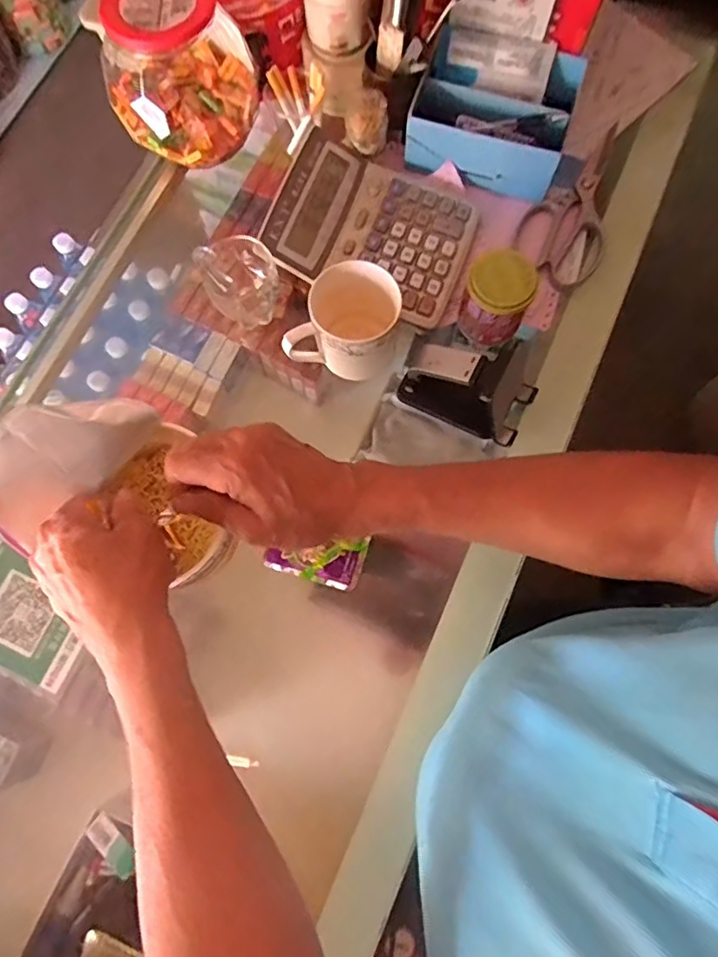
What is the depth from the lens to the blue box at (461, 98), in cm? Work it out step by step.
Opposite edges: (416, 92), (565, 133)
Physical size across the view ≈ 16.1 cm
Apparent size = √((565 − 416)² + (133 − 92)²) = 155 px
Focal length ≈ 580 px
Depth = focal length × physical size / apparent size = 580 × 16.1 / 155 = 60.2 cm
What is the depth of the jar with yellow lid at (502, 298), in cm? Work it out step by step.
Opposite edges: (513, 249), (477, 347)
Physical size across the view ≈ 9.9 cm
Apparent size = √((513 − 477)² + (347 − 249)²) = 104 px
Depth = focal length × physical size / apparent size = 580 × 9.9 / 104 = 55.2 cm
